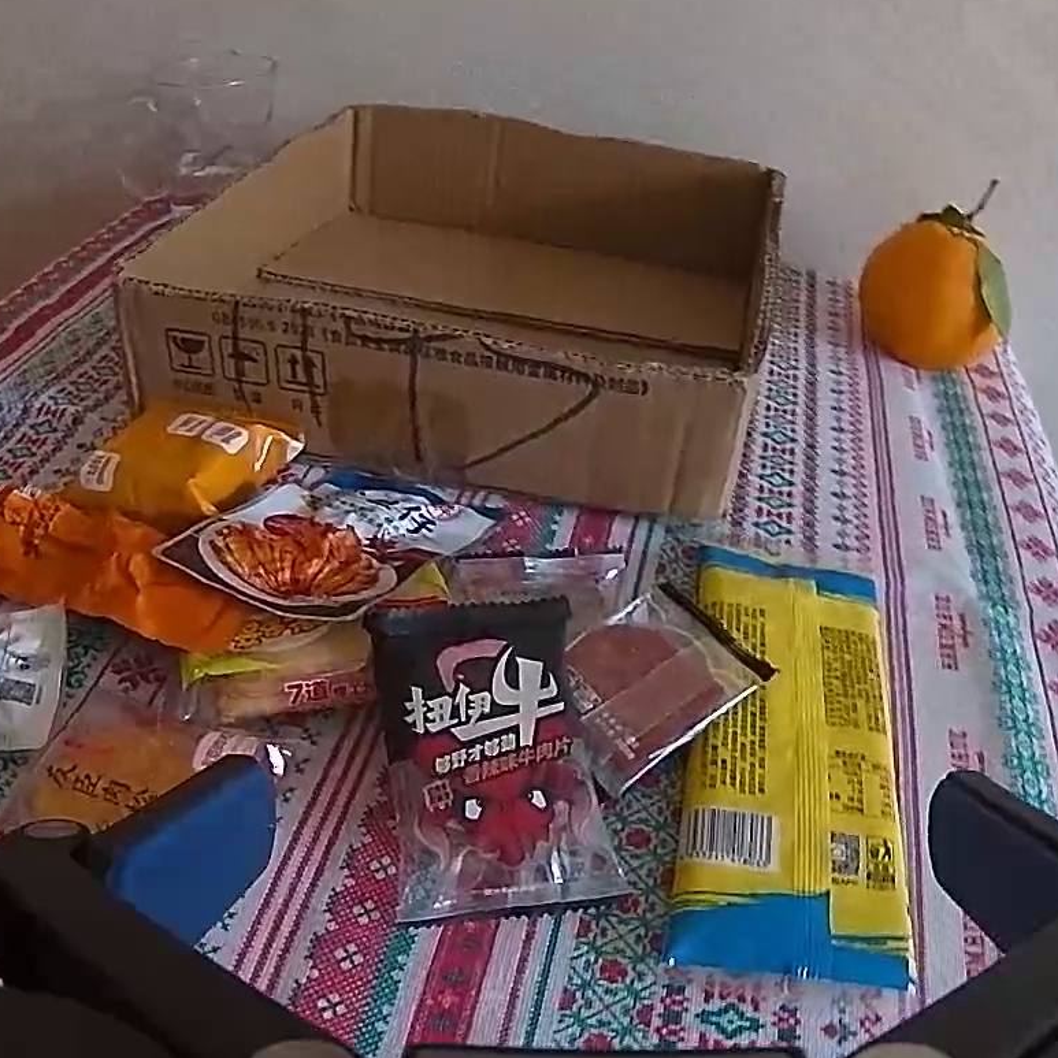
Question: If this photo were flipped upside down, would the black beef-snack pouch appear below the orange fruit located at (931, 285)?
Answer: no

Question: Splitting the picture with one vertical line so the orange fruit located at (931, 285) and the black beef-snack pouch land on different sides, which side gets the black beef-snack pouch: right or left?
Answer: left

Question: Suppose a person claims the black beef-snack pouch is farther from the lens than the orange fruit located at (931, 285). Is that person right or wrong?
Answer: wrong

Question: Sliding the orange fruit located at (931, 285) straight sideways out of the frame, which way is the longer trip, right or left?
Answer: left

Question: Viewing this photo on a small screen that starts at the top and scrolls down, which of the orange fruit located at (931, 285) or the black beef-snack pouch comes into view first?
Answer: the orange fruit

